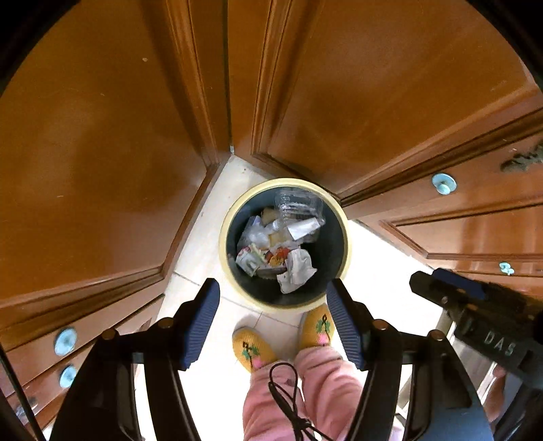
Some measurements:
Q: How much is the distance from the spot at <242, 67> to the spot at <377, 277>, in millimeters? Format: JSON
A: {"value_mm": 637}
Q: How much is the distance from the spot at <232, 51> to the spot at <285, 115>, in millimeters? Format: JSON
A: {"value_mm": 128}
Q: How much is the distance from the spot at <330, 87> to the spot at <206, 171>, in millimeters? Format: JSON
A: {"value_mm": 282}
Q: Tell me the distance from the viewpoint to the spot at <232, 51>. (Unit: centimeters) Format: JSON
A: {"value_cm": 18.0}
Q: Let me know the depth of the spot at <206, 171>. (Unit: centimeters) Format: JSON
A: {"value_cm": 39.0}
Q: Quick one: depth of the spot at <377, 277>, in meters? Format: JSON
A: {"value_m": 0.583}
